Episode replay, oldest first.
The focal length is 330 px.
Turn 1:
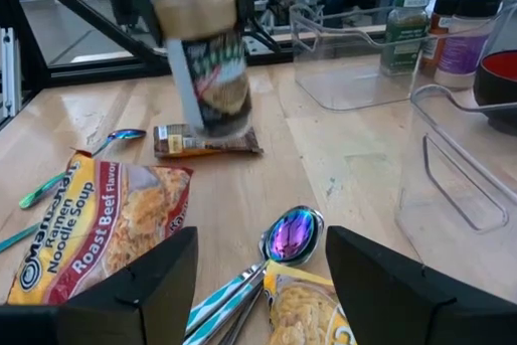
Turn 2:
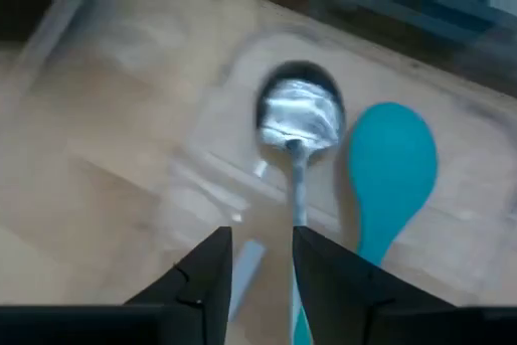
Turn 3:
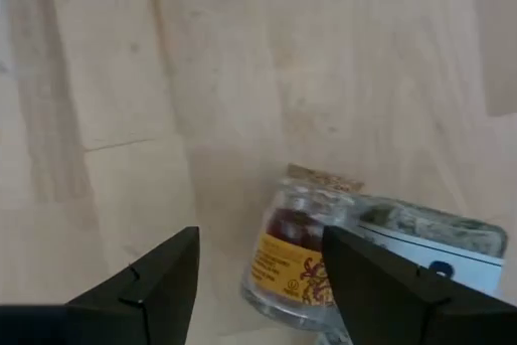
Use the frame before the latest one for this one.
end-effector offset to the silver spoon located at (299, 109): Right: 1.8 cm, up: 3.7 cm, forward: 4.2 cm.
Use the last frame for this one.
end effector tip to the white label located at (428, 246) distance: 5.7 cm.
